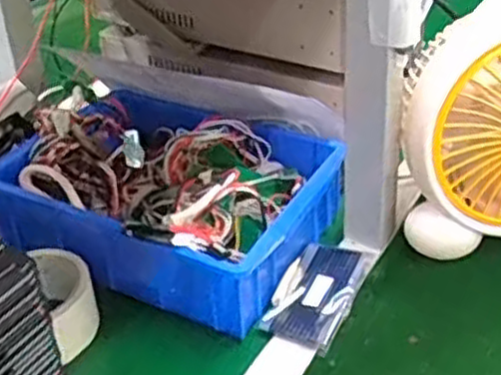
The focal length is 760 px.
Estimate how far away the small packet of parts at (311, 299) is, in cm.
66.9
